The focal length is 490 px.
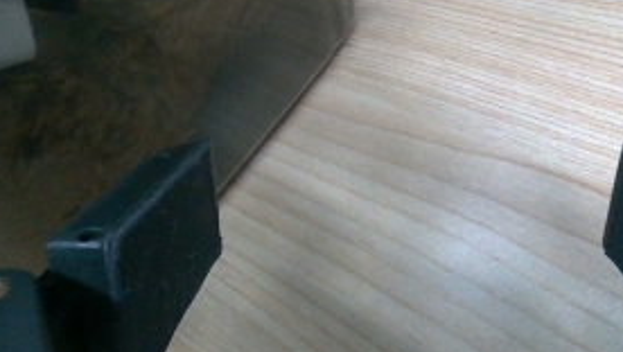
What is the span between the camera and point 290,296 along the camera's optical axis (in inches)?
5.36

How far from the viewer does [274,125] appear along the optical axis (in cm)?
16.6

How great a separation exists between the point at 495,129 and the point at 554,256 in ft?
0.141

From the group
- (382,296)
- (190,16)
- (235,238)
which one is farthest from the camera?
(235,238)

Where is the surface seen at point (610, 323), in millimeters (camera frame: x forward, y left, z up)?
(112, -71, -35)

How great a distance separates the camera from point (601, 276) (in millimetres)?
117

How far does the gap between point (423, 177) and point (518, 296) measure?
4.3cm

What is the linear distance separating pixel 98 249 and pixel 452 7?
0.516ft

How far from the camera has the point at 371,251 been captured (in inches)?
5.39

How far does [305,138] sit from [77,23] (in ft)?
0.278

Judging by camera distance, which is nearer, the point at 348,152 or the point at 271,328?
the point at 271,328

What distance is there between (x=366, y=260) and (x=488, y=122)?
58 mm

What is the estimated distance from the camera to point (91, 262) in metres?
0.066

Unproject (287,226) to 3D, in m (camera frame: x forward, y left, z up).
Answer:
(0.148, 0.007, -0.015)

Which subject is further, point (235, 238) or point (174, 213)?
point (235, 238)

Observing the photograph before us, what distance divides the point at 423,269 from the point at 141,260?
0.263ft

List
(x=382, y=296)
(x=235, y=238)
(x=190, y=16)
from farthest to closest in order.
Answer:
(x=235, y=238) > (x=382, y=296) > (x=190, y=16)

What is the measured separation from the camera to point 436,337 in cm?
12.1

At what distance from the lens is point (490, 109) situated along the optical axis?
151 millimetres

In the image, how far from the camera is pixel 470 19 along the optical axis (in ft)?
0.570

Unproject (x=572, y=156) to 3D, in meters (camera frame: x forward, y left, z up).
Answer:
(0.136, -0.076, 0.005)

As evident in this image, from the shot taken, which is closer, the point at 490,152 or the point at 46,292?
the point at 46,292

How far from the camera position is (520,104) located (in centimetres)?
14.9
